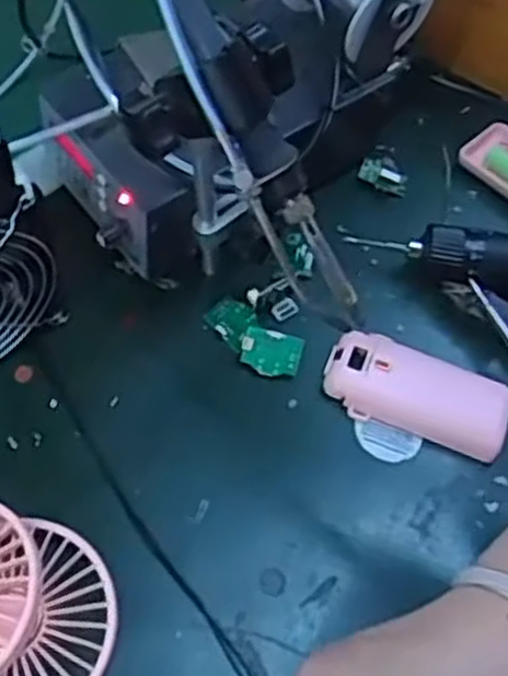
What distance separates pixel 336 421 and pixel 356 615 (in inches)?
3.67

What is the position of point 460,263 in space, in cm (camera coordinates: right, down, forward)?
(11.5, -4.2, 46.9)

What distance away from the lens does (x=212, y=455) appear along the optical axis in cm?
43.0

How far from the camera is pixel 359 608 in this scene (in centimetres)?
39.8

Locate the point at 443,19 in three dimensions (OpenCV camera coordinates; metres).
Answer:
(0.129, -0.215, 0.547)

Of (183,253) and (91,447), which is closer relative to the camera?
(91,447)

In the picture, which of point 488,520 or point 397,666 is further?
point 488,520

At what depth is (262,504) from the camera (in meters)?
0.42

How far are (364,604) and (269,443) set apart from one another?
87 mm

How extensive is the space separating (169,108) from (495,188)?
266mm

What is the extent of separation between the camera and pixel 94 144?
0.43m

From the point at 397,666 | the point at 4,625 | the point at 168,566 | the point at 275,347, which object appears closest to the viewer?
the point at 397,666

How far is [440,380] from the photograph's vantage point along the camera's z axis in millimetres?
448

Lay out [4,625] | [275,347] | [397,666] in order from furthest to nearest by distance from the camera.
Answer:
1. [275,347]
2. [4,625]
3. [397,666]

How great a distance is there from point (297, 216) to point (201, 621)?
188 mm

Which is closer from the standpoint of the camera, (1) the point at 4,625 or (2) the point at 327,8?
(1) the point at 4,625

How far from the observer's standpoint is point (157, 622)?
388 millimetres

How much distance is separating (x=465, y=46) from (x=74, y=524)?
397 mm

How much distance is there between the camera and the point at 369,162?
52.6 centimetres

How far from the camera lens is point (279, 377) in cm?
45.0

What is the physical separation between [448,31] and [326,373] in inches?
10.51

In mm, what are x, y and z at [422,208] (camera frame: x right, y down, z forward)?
(106, -82, 524)

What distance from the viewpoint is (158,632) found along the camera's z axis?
386mm
